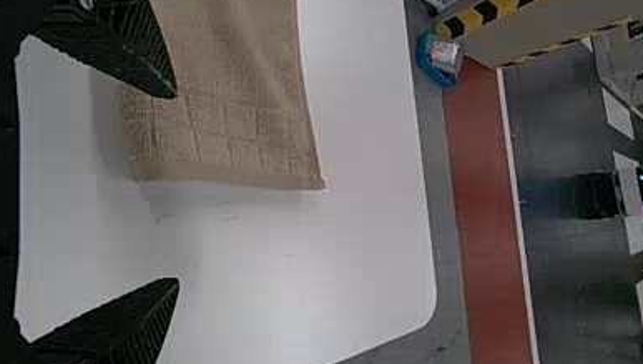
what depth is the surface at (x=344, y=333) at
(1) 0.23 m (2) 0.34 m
(2) 0.34 m

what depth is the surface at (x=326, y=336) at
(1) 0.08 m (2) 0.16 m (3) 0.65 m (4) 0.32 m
(4) 0.32 m

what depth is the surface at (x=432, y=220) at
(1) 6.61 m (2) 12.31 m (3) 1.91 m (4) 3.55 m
(3) 1.91 m

